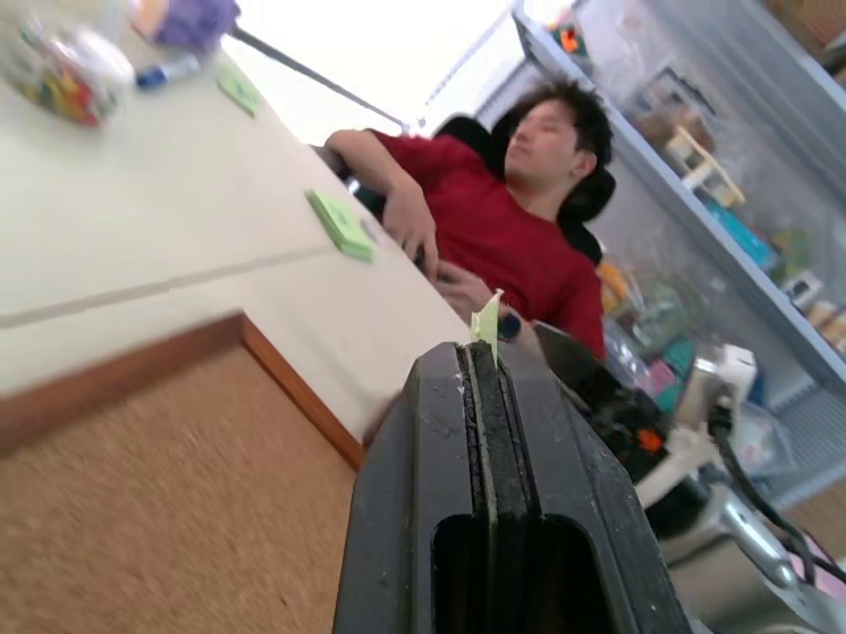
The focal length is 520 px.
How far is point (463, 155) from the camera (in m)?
1.042
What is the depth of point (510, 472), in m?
0.063
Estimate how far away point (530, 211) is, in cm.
103.0
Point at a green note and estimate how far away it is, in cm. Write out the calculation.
Position in the image: (341, 223)
Opposite edges: (324, 195), (365, 261)
Span in pixels = √((365 - 324)² + (261 - 195)²) = 78 px
True span ≈ 8.9 cm
Distance from the camera = focal length × true span / span in pixels = 520 × 8.9 / 78 = 59.3 cm
